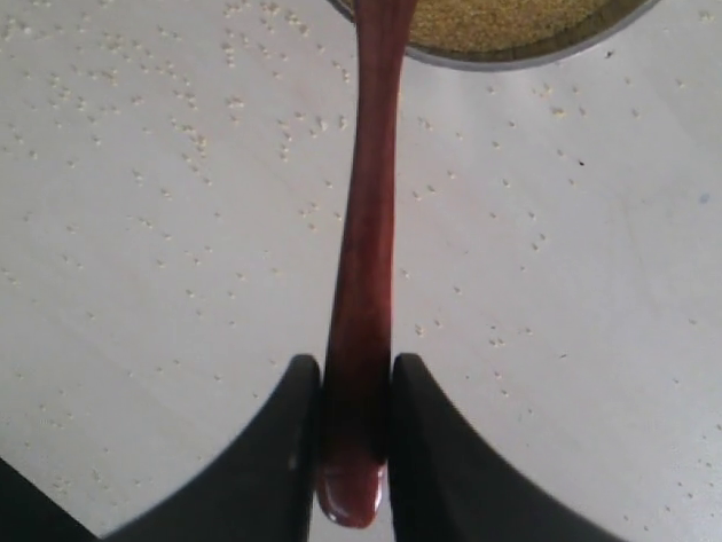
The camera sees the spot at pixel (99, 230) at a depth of 10.2 in.
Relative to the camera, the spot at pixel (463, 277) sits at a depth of 10.3 in.
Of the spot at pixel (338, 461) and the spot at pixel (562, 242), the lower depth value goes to the spot at pixel (338, 461).
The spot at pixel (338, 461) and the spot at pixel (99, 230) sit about 7.8 in from each other.
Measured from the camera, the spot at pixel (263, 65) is 9.2 in away.
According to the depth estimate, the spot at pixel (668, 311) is 10.5 in from the camera.
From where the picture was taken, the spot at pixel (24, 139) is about 9.6 in away.
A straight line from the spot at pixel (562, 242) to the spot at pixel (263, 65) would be 6.0 in long.
